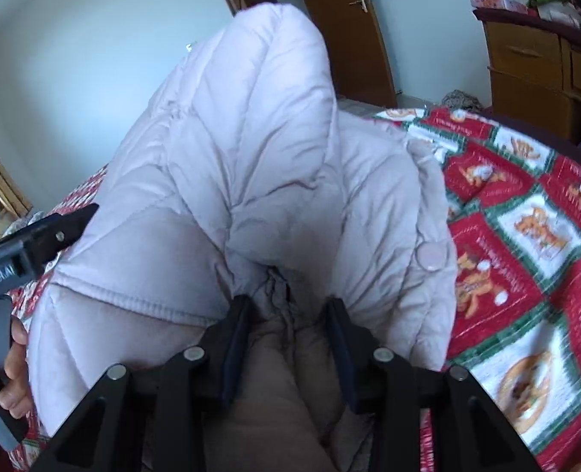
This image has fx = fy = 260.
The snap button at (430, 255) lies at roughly eleven centimetres from the camera.
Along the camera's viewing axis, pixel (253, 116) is thirteen centimetres out.
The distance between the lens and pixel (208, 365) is seven centimetres.
